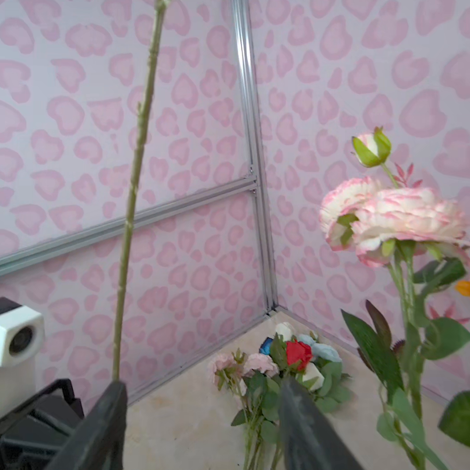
(1) how much distance between gripper fingers and the pale pink flower @ <405, 212>
Solution: 19cm
